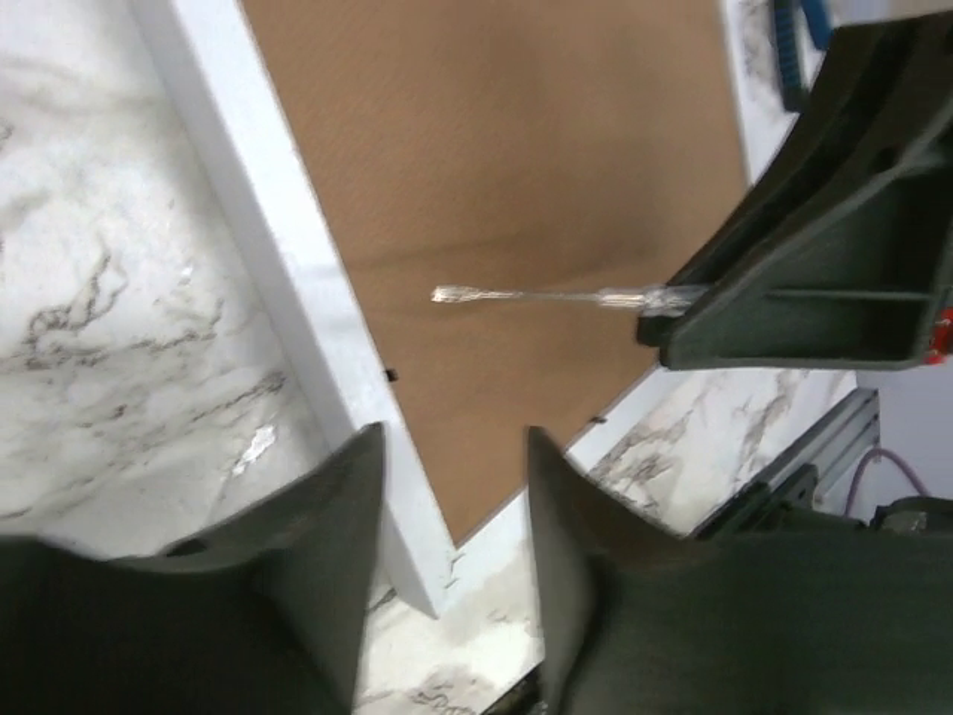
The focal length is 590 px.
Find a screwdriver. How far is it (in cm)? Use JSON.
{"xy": [670, 301], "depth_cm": 18.4}
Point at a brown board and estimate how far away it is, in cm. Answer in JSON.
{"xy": [492, 142], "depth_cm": 22.9}
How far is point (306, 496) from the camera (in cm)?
9.6
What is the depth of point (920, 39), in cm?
16.3
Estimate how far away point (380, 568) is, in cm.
22.3
